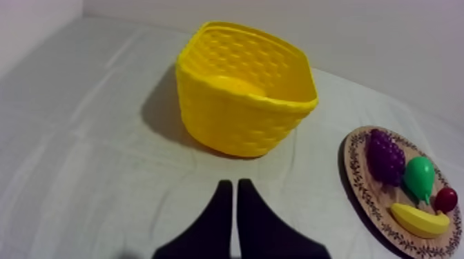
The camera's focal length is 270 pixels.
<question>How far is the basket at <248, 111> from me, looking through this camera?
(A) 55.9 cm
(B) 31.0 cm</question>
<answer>B</answer>
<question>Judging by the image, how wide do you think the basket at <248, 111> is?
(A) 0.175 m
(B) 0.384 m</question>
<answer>A</answer>
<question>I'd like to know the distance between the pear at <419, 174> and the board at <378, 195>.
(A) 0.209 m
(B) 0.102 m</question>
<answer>B</answer>
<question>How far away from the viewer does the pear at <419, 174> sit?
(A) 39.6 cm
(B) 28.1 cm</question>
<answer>A</answer>
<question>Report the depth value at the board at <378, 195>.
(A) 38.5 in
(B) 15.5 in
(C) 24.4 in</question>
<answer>B</answer>
